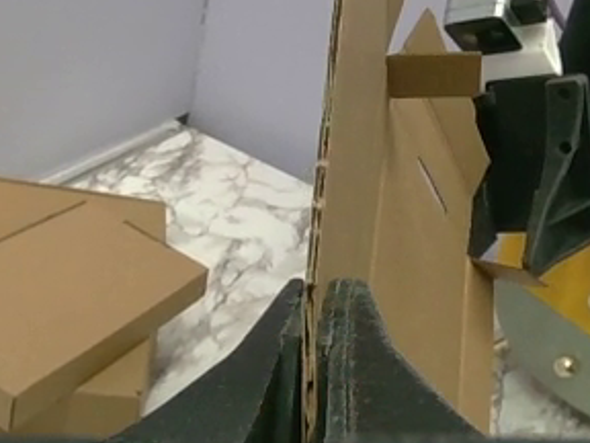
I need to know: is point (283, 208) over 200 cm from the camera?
no
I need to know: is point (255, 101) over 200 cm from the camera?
no
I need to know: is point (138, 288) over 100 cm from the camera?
no
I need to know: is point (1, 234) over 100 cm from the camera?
no
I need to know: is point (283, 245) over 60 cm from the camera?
yes
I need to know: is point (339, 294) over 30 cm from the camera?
no
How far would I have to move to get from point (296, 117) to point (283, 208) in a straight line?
15.0 cm
